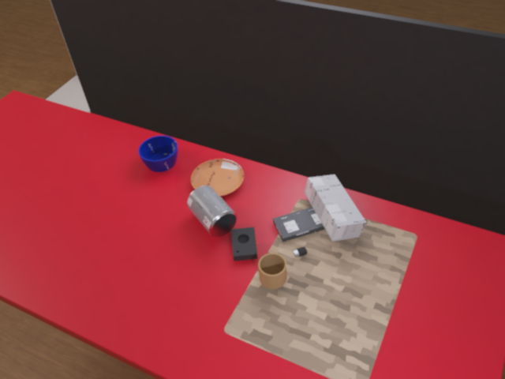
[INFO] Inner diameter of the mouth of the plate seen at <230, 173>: 13 centimetres
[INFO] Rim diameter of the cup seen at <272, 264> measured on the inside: 5 centimetres
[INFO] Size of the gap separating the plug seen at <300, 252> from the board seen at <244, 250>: 8 centimetres
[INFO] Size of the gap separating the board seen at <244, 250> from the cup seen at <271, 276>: 3 centimetres
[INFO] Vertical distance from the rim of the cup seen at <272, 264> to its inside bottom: 4 centimetres
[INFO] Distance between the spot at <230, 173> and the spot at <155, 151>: 23 centimetres
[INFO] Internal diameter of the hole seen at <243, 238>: 3 centimetres
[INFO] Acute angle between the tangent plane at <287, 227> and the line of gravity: 90 deg
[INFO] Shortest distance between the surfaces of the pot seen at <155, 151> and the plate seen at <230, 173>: 6 centimetres
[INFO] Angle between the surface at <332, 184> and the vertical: 78 deg
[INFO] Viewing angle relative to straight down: 44 deg
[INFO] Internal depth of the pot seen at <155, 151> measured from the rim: 5 centimetres
